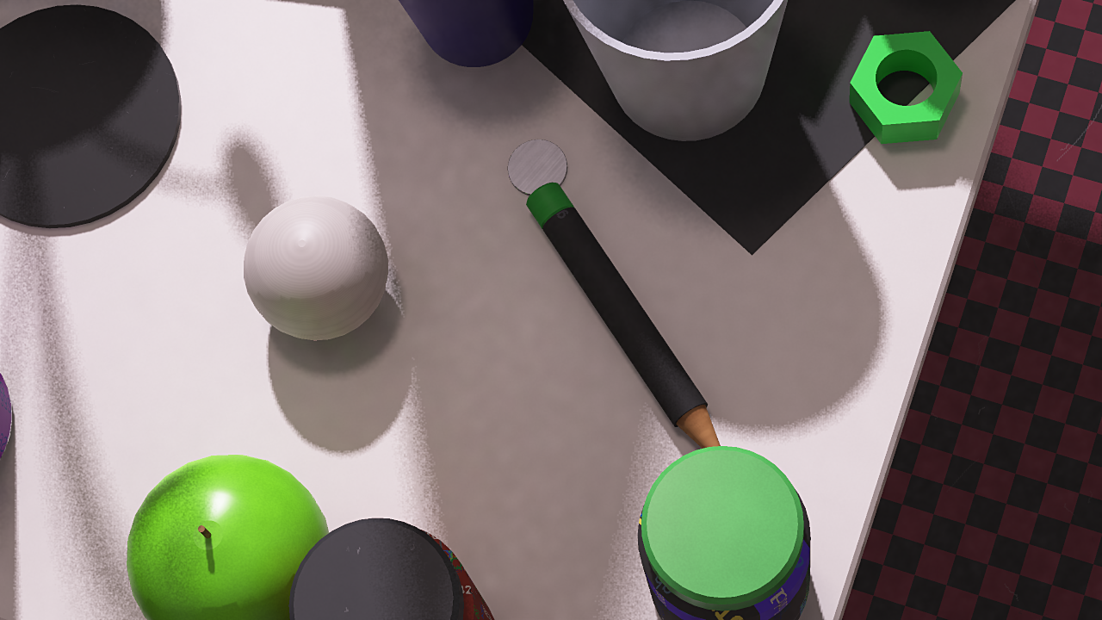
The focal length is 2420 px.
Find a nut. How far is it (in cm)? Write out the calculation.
Pixel: (912, 58)
Endpoints: (850, 92), (960, 83)
Size in the image = √((960 − 850)² + (92 − 83)²) = 110 px
True size ≈ 4.3 cm
Depth = focal length × true size / size in the image = 2420 × 4.3 / 110 = 94.6 cm
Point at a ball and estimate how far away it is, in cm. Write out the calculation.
Pixel: (315, 268)
Endpoints: (315, 195), (315, 339)
Size in the image = 339 − 195 = 144 px
True size ≈ 5.6 cm
Depth = focal length × true size / size in the image = 2420 × 5.6 / 144 = 94.1 cm
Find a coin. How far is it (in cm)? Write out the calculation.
Pixel: (536, 165)
Endpoints: (508, 174), (565, 156)
Size in the image = √((565 − 508)² + (174 − 156)²) = 60 px
True size ≈ 2.4 cm
Depth = focal length × true size / size in the image = 2420 × 2.4 / 60 = 96.8 cm
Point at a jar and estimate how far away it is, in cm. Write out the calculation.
Pixel: (725, 539)
Endpoints: (638, 533), (809, 533)
Size in the image = 809 − 638 = 171 px
True size ≈ 5.9 cm
Depth = focal length × true size / size in the image = 2420 × 5.9 / 171 = 83.5 cm
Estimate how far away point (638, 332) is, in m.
0.94
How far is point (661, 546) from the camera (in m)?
0.83
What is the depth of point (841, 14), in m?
0.99
